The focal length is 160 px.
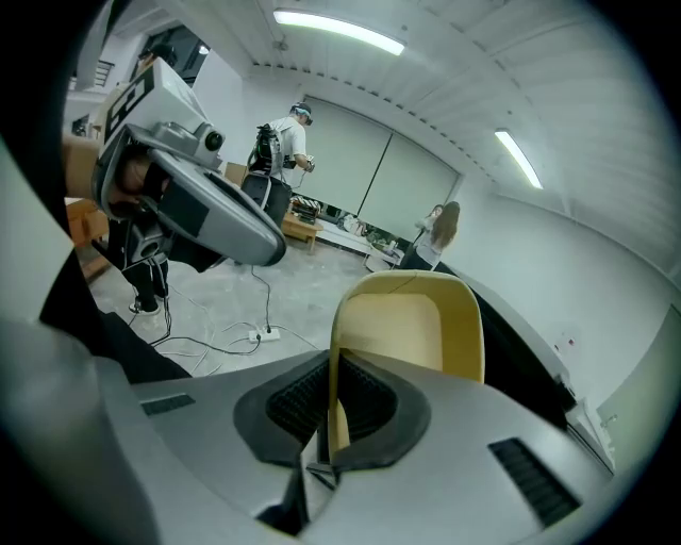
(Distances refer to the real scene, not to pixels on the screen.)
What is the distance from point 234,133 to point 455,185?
4693mm

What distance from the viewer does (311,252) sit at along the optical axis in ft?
8.92

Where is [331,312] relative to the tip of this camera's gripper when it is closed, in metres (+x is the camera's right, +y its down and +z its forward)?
(-0.071, 0.399, 1.575)

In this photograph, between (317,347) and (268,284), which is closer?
(317,347)

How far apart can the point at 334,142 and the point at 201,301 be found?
10.503ft

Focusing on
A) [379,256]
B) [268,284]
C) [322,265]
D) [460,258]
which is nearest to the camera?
[268,284]

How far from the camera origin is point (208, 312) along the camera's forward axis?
1.07m

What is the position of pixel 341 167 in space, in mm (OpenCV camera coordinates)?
(44, -1968, 2787)

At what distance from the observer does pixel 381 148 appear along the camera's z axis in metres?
2.60

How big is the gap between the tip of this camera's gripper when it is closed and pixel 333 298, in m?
1.82

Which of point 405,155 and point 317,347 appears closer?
point 317,347

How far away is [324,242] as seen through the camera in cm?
331.9

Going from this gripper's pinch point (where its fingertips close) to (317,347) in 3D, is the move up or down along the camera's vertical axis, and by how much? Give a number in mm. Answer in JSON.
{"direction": "down", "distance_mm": 589}

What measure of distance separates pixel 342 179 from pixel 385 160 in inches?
37.24

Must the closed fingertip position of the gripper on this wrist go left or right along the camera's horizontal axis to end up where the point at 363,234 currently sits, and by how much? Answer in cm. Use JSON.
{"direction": "right", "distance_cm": 54.4}

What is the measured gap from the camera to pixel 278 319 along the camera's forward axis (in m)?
1.33

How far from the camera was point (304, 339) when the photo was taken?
1275 mm

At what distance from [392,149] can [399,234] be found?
1.81m

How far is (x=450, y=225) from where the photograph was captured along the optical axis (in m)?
1.70

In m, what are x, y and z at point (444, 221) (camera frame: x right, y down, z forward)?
(1.292, -0.591, 1.725)

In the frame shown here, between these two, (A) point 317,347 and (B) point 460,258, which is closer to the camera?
(A) point 317,347

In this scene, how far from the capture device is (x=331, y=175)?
9.353 feet

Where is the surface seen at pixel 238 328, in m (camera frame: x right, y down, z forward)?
(-0.775, 0.453, 1.093)

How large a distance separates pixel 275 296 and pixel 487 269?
161.82 inches

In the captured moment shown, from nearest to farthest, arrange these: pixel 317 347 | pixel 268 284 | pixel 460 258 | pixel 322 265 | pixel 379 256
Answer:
1. pixel 317 347
2. pixel 268 284
3. pixel 322 265
4. pixel 379 256
5. pixel 460 258

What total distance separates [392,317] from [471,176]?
4375mm

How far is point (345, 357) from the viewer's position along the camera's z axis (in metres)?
0.10
